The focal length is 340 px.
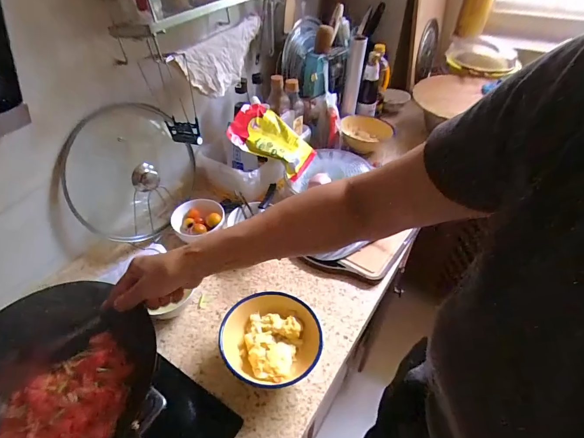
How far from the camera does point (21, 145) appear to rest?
1.730 ft

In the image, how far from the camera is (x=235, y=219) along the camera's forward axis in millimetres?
801

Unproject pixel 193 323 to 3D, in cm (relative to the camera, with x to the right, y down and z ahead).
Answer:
(-20.0, 21.1, 67.2)

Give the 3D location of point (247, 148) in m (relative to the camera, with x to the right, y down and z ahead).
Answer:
(-0.112, -0.175, 0.855)

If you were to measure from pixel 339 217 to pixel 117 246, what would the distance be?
58.6 centimetres

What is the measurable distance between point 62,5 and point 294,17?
0.605 metres

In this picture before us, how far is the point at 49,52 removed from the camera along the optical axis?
61.4cm

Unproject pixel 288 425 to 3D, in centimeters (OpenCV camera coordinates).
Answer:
(-0.6, 33.0, 54.0)

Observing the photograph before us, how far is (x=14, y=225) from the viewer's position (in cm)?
60.6

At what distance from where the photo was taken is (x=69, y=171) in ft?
2.370

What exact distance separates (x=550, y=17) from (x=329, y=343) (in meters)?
1.462

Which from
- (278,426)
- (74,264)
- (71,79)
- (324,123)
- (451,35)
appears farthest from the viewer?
(451,35)

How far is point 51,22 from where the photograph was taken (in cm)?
58.5

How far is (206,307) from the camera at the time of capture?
27.62 inches

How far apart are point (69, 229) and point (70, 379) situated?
31.9 centimetres

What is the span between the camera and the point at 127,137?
2.513 ft

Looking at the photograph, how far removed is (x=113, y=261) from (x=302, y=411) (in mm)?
542

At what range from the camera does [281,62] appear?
102.5 centimetres

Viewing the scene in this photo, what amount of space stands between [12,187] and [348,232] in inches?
22.84

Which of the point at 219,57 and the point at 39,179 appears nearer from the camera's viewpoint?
the point at 39,179

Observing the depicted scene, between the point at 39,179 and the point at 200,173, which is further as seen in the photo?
the point at 200,173

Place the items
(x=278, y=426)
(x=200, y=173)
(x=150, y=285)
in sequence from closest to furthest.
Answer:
(x=150, y=285), (x=278, y=426), (x=200, y=173)

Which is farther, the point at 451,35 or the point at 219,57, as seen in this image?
the point at 451,35
